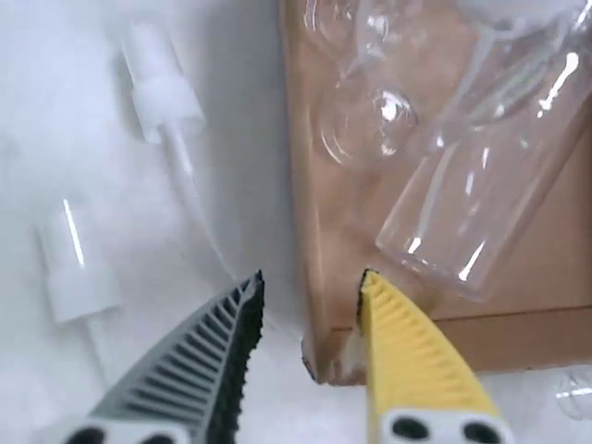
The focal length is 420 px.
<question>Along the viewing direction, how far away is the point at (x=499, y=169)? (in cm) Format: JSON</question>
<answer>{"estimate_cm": 17.4}</answer>
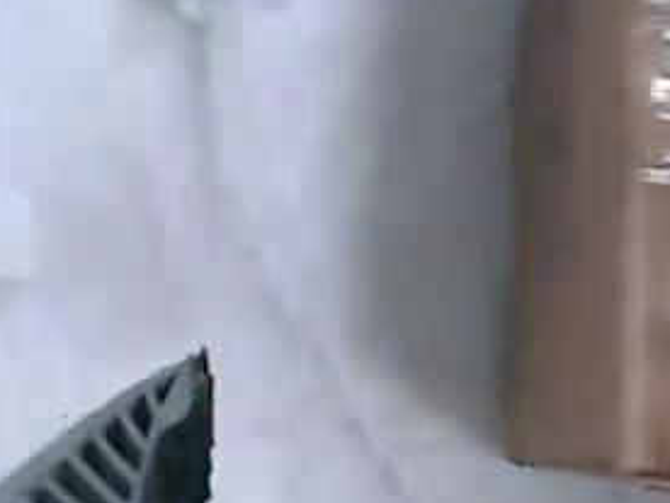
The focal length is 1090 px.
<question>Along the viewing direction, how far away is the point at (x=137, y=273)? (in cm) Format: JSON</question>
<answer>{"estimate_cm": 21.2}</answer>
